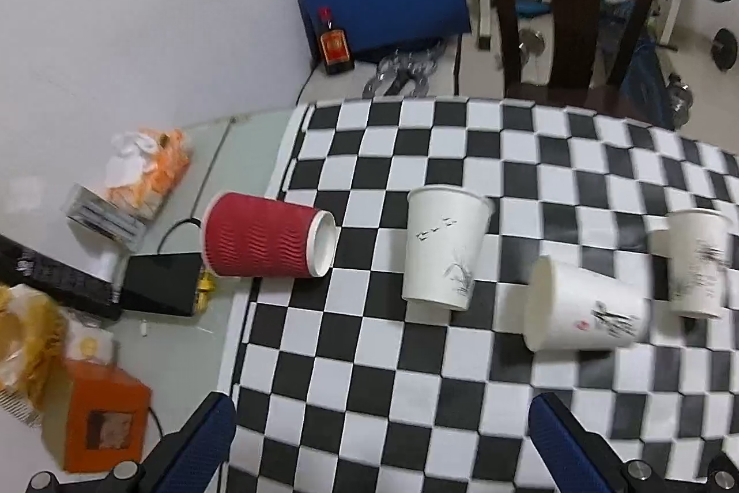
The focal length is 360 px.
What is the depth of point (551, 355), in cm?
27.0
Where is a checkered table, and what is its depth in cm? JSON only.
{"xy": [379, 419], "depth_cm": 28.9}
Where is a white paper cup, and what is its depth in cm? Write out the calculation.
Location: (444, 247)
Opposite edges: (428, 303), (454, 185)
Size in pixels = √((454 − 428)² + (303 − 185)²) = 121 px
True size ≈ 9.2 cm
Distance = focal length × true size ÷ size in pixels = 360 × 9.2 ÷ 121 = 27.4 cm
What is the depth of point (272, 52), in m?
0.700
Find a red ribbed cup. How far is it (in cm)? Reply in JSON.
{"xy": [263, 245], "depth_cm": 29.2}
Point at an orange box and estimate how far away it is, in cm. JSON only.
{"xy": [98, 422], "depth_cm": 27.3}
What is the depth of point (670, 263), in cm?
26.0
